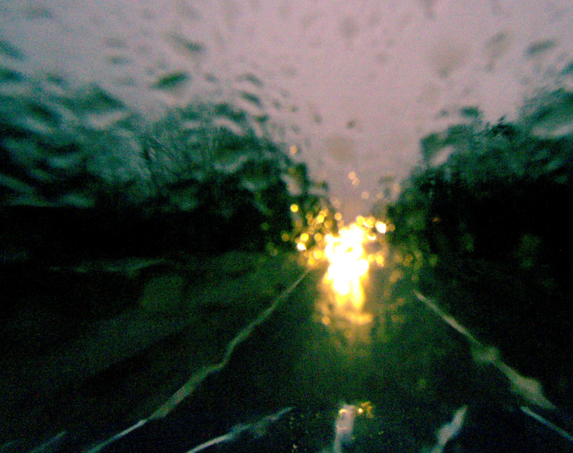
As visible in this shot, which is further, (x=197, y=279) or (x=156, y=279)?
(x=156, y=279)

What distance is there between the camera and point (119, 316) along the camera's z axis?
336 inches

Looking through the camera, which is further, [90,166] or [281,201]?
[281,201]

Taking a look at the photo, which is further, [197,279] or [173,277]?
[173,277]

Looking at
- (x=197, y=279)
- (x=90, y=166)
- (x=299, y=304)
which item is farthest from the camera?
(x=90, y=166)

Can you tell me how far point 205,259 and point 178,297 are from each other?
52.6 feet

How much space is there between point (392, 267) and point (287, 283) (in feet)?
18.1

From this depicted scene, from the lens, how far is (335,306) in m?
7.46

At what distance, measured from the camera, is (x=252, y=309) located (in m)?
8.29

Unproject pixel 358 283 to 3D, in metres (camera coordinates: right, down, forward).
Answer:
(2.36, 1.83, 10.75)

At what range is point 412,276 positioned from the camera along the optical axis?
11872 millimetres

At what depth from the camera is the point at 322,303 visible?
316 inches

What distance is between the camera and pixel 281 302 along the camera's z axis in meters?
8.61

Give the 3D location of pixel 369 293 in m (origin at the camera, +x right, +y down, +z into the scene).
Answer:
(2.33, 1.82, 9.12)

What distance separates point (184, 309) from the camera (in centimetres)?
910

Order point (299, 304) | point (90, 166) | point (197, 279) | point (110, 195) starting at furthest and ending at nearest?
point (110, 195) > point (90, 166) > point (197, 279) > point (299, 304)

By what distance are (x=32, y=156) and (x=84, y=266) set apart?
17.2m

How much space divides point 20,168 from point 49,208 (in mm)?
28705

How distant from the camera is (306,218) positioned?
74151 mm

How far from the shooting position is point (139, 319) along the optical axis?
8419mm

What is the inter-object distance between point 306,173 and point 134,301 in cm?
5385

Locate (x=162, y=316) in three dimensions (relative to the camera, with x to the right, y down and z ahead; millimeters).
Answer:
(-2709, 2070, 8493)

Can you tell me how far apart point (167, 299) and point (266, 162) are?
43.1 metres
